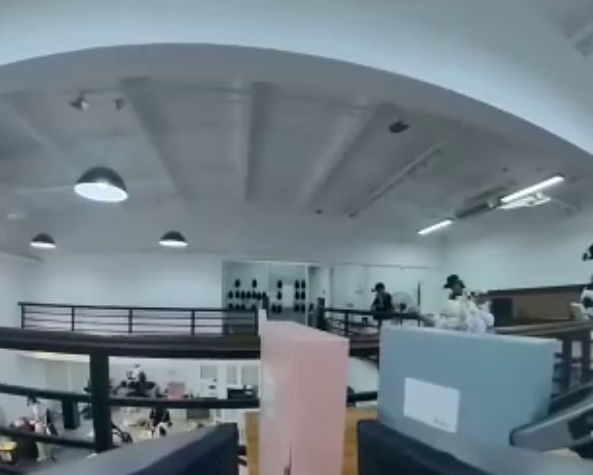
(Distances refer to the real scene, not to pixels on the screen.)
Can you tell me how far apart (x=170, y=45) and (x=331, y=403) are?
1381 millimetres

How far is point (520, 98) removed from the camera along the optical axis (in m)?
1.452

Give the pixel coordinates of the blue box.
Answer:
[506, 370]

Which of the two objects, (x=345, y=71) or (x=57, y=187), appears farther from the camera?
(x=57, y=187)

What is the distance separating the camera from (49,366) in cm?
543.1

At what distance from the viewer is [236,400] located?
0.916 meters

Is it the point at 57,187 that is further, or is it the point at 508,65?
the point at 57,187

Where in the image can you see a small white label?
(430, 405)

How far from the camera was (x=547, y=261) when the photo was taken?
178.32 inches

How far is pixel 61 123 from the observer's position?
327.0cm

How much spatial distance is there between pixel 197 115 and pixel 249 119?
28.15 inches

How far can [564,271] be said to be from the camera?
416.9cm

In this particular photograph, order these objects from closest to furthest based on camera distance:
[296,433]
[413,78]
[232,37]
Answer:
[296,433], [232,37], [413,78]

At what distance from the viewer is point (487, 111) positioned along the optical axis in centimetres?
141.2

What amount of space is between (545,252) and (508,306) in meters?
1.290

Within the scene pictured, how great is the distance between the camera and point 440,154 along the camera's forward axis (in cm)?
441.5

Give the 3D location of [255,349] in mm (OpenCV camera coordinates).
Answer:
(-139, 376, 935)

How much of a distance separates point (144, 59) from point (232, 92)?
8.293 feet

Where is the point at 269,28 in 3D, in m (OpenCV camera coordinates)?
(-0.115, -0.922, 1.176)
